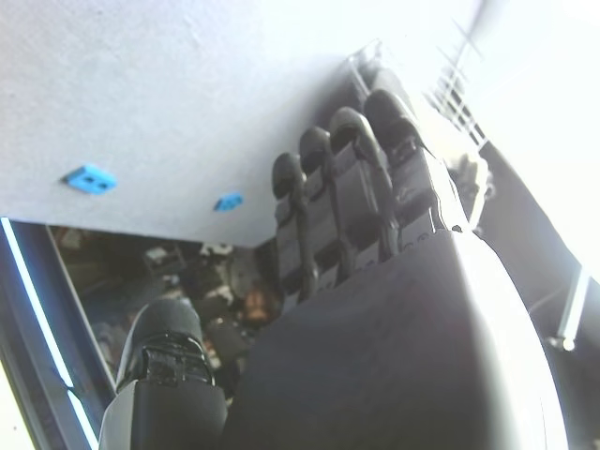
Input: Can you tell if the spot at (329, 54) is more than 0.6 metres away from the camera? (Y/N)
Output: N.
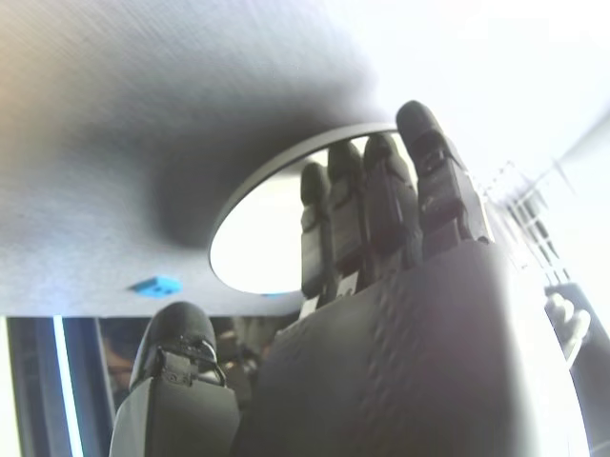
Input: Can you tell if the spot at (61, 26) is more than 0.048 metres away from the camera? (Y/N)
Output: Y.
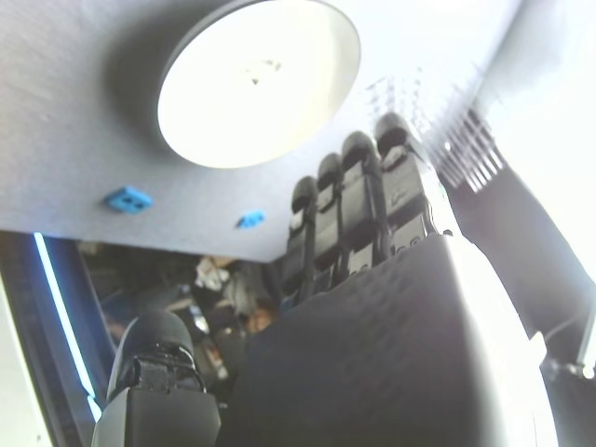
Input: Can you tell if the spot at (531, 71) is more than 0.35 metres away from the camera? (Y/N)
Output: Y.
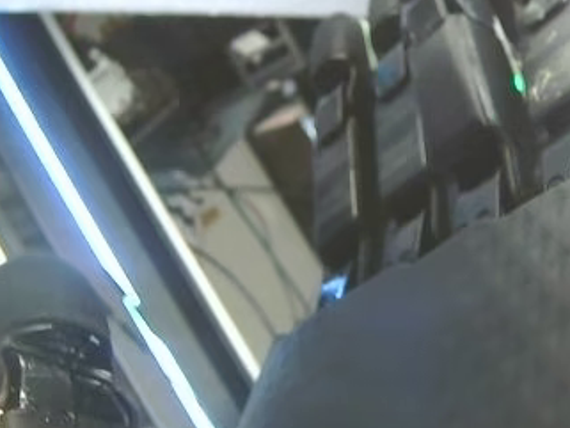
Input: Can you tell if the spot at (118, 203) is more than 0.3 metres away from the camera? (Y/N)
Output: Y.
